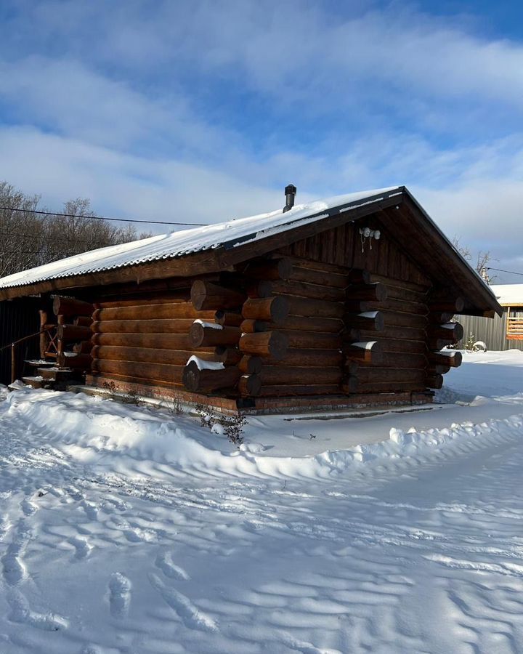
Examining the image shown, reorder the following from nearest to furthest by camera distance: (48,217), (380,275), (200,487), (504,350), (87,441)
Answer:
(200,487), (87,441), (380,275), (504,350), (48,217)

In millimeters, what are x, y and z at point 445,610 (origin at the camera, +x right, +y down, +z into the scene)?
(992, 1528, 2920)

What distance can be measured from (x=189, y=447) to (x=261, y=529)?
8.14 ft

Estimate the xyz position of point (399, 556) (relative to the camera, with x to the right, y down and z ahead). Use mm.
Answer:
(945, 1574, 3723)

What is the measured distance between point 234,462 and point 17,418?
477 centimetres

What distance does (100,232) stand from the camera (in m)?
40.1

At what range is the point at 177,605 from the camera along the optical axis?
2959mm

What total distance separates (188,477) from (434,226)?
681 centimetres

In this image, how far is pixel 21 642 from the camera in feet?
8.52

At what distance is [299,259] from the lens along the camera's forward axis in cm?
887

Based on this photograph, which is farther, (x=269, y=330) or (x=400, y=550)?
(x=269, y=330)

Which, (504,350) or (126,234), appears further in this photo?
(126,234)

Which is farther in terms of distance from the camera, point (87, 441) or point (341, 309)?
point (341, 309)

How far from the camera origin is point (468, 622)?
2.80 meters

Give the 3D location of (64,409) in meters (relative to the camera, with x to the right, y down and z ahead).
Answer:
(-3.20, 1.34, 8.80)

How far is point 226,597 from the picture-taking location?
3.07 metres

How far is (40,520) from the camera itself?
431 centimetres

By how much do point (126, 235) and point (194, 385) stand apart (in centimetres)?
3838

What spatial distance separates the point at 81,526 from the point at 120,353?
6866 mm

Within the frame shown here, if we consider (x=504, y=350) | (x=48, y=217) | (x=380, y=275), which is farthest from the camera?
(x=48, y=217)

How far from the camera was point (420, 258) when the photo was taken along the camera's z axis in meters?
11.1

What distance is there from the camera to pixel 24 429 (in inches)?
324

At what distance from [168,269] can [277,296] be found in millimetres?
1619
